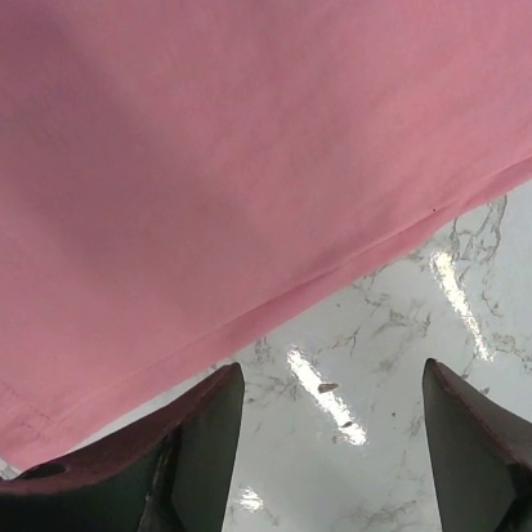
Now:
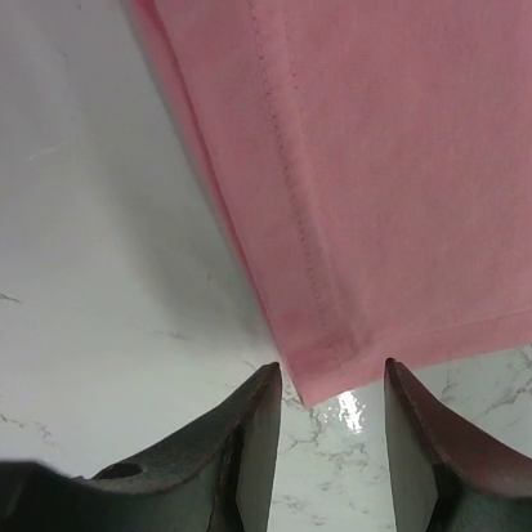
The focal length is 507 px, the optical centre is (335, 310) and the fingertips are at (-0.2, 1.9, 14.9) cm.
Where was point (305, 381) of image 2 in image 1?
[13, 455]
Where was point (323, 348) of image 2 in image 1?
[18, 427]
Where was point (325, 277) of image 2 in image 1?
out of view
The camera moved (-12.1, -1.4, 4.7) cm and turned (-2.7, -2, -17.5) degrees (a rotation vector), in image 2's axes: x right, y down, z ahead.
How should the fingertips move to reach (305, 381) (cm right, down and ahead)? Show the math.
Match in image 1: (13, 455)
Lens distortion: small
With the camera's turn undone = (13, 455) rotated by (2.7, 2, 17.5) degrees = (15, 330)
Disparity in x = 15 - 305 = -290 px
Pixels from centre = 15 - 335 = -320 px
Depth = (focal length × move right - pixels from centre × move ahead) / disparity = (507 × (-12.1) - (-320) × 4.7) / (-290) = (-6134.7 - (-1504)) / (-290) = -4630.7 / (-290) = 16.0 cm
Right of the camera = (x - centre x) × depth / focal length = (305 - 335) × 16.0 / 507 = -0.9 cm
Down from the camera = (y - centre y) × depth / focal length = (381 - 310) × 16.0 / 507 = 2.2 cm
Offset = (right, down, depth) - fingertips = (-0.9, 2.2, 16.0) - (-0.2, 1.9, 14.9) = (-0.7, 0.3, 1.1) cm
Between the fingers? maybe
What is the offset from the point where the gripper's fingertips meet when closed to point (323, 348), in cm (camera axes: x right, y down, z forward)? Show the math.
Match in image 1: (18, 427)
Lens distortion: small
With the camera's turn undone = (18, 427) rotated by (2.7, 2, 17.5) degrees = (27, 305)
Disparity in x = 27 - 323 = -296 px
Pixels from centre = 27 - 335 = -308 px
Depth = (focal length × move right - pixels from centre × move ahead) / disparity = (507 × (-12.1) - (-308) × 4.7) / (-296) = (-6134.7 - (-1447.6)) / (-296) = -4687.1 / (-296) = 15.8 cm
Right of the camera = (x - centre x) × depth / focal length = (323 - 335) × 15.8 / 507 = -0.4 cm
Down from the camera = (y - centre y) × depth / focal length = (348 - 310) × 15.8 / 507 = 1.2 cm
Offset = (right, down, depth) - fingertips = (-0.4, 1.2, 15.8) - (-0.2, 1.9, 14.9) = (-0.2, -0.7, 0.9) cm
Between the fingers? maybe
